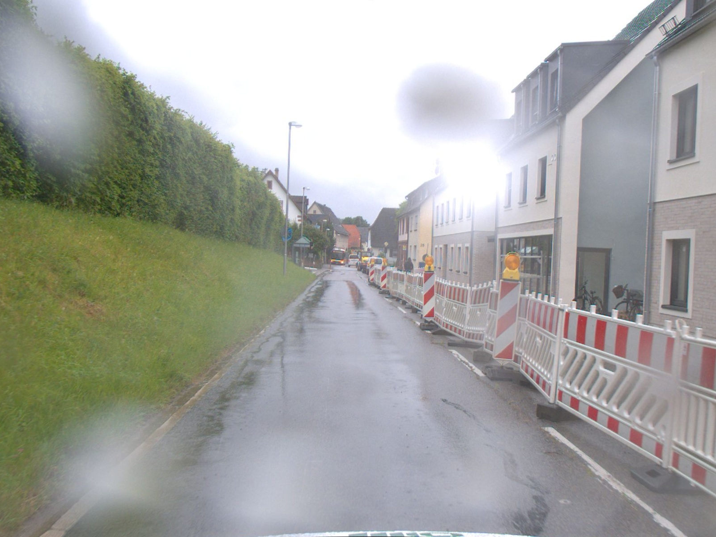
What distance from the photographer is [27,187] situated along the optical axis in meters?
13.9

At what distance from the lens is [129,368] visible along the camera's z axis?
7.68 meters

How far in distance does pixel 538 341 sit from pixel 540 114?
18.2 m

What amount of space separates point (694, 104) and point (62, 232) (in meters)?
12.1

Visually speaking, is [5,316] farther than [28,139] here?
No

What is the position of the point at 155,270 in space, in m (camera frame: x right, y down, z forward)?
(-3.95, 0.03, 14.13)

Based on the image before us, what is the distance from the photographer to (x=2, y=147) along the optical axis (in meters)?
12.8

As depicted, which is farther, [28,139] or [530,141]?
[530,141]

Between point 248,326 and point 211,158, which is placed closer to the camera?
point 248,326

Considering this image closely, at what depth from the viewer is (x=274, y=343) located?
43.1 ft

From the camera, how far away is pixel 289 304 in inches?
954

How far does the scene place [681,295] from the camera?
589 inches

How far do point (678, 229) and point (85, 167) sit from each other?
12.2 meters

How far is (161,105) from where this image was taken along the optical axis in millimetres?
21373

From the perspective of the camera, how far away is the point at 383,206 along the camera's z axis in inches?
670

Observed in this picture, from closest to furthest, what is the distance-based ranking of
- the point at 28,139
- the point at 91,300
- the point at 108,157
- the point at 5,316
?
the point at 5,316, the point at 91,300, the point at 28,139, the point at 108,157

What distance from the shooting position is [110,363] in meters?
7.63

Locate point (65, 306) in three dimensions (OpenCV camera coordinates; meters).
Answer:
(-3.40, 0.42, 8.45)

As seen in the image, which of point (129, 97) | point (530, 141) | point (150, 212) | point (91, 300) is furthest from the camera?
point (530, 141)

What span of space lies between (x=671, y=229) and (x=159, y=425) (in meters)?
11.7

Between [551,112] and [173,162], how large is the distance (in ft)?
42.7

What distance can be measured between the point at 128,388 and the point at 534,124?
23339mm

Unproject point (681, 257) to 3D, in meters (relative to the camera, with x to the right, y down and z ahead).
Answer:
(6.71, -0.23, 14.89)
